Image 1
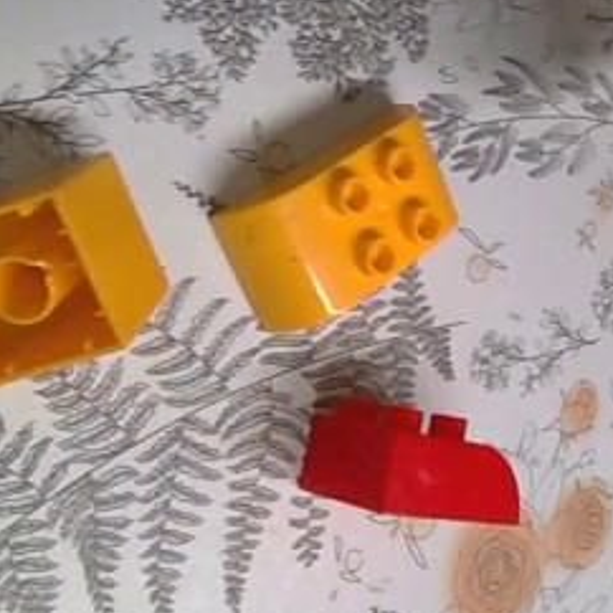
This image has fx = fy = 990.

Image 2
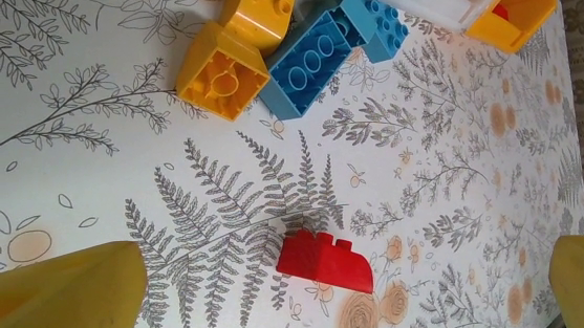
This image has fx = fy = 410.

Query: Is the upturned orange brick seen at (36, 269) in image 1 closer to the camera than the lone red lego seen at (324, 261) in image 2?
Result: Yep.
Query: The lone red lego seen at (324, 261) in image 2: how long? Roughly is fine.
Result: 52 mm.
